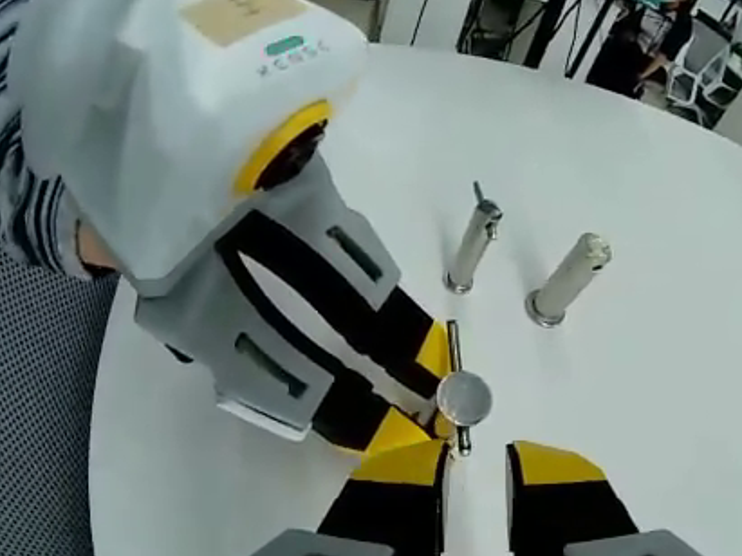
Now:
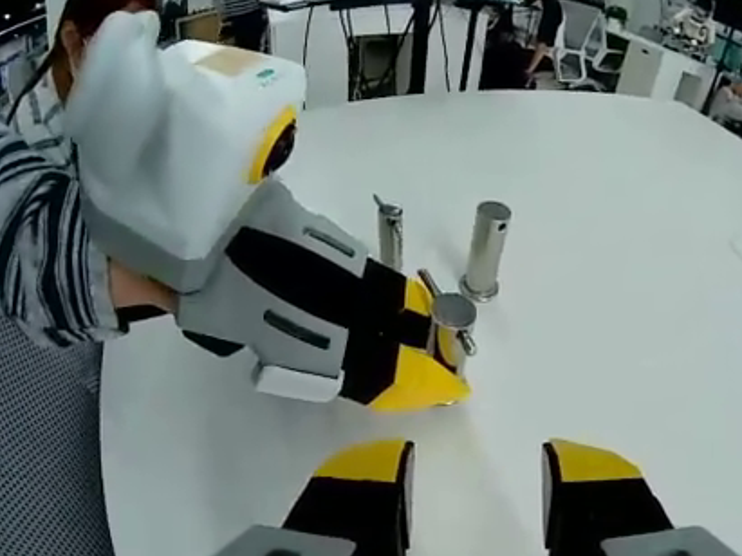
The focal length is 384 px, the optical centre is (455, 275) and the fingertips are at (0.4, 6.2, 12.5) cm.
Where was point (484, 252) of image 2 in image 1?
[567, 281]
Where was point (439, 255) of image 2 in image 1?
[517, 268]
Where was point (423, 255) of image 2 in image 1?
[500, 267]
